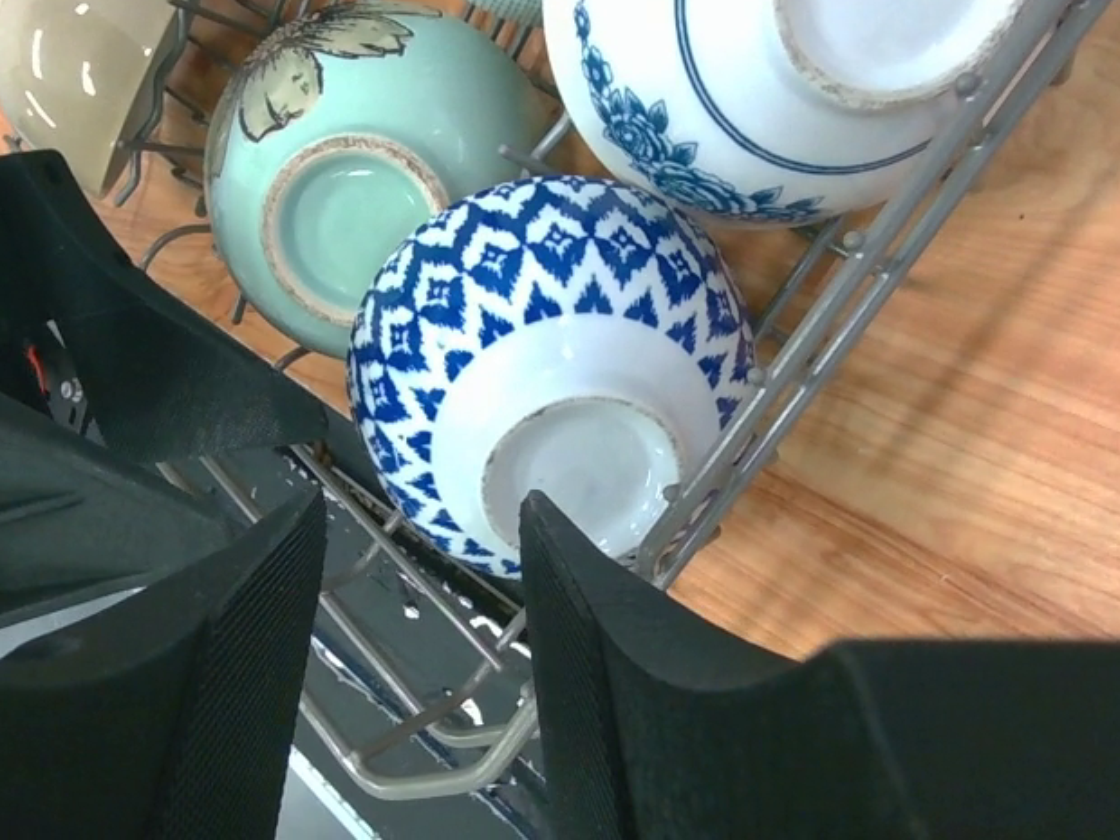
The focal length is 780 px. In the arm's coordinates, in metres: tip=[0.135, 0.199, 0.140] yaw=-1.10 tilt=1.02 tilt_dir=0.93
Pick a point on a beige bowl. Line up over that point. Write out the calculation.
Beige bowl: pixel (78, 26)
Going straight down, the gripper lands at: (499, 491)
Offset right in the image: about -0.198 m
Offset up in the image: about 0.165 m
Image right, in the arm's axes = (cos(yaw), sin(yaw)) = (cos(-1.10), sin(-1.10)) = (0.454, -0.891)
Image up, in the arm's axes = (-sin(yaw), cos(yaw)) = (0.891, 0.454)
Move = offset right * image right + offset up * image up = -0.198 * (0.454, -0.891) + 0.165 * (0.891, 0.454) = (0.057, 0.251) m
Goal = tip + move = (0.135, 0.199) + (0.057, 0.251) = (0.192, 0.450) m
Distance to move = sqrt(0.057^2 + 0.251^2) = 0.257 m
Lined up before the move (within 0.02 m)? 0.257 >= 0.02, so no
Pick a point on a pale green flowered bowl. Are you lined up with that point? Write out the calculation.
Pale green flowered bowl: pixel (376, 103)
Going straight down, the gripper lands at: (499, 491)
Offset right in the image: about -0.045 m
Offset up in the image: about 0.099 m
Image right, in the arm's axes = (cos(yaw), sin(yaw)) = (cos(-1.10), sin(-1.10)) = (0.454, -0.891)
Image up, in the arm's axes = (-sin(yaw), cos(yaw)) = (0.891, 0.454)
Move = offset right * image right + offset up * image up = -0.045 * (0.454, -0.891) + 0.099 * (0.891, 0.454) = (0.068, 0.085) m
Goal = tip + move = (0.135, 0.199) + (0.068, 0.085) = (0.203, 0.284) m
Distance to move = sqrt(0.068^2 + 0.085^2) = 0.109 m
Lined up (within 0.02 m)? 0.109 >= 0.02, so no
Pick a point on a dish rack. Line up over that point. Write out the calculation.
Dish rack: pixel (860, 253)
Going straight down, the gripper lands at: (499, 491)
Offset right in the image: about 0.071 m
Offset up in the image: about 0.046 m
Image right, in the arm's axes = (cos(yaw), sin(yaw)) = (cos(-1.10), sin(-1.10)) = (0.454, -0.891)
Image up, in the arm's axes = (-sin(yaw), cos(yaw)) = (0.891, 0.454)
Move = offset right * image right + offset up * image up = 0.071 * (0.454, -0.891) + 0.046 * (0.891, 0.454) = (0.073, -0.042) m
Goal = tip + move = (0.135, 0.199) + (0.073, -0.042) = (0.208, 0.157) m
Distance to move = sqrt(0.073^2 + (-0.042)^2) = 0.084 m
Lined up before the move (within 0.02 m)? 0.084 >= 0.02, so no
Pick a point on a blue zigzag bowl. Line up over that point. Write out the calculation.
Blue zigzag bowl: pixel (551, 360)
Going straight down, the gripper lands at: (499, 491)
Offset right in the image: about 0.010 m
Offset up in the image: about 0.029 m
Image right, in the arm's axes = (cos(yaw), sin(yaw)) = (cos(-1.10), sin(-1.10)) = (0.454, -0.891)
Image up, in the arm's axes = (-sin(yaw), cos(yaw)) = (0.891, 0.454)
Move = offset right * image right + offset up * image up = 0.010 * (0.454, -0.891) + 0.029 * (0.891, 0.454) = (0.030, 0.004) m
Goal = tip + move = (0.135, 0.199) + (0.030, 0.004) = (0.165, 0.203) m
Distance to move = sqrt(0.030^2 + 0.004^2) = 0.030 m
Lined up before the move (within 0.02 m)? 0.030 >= 0.02, so no
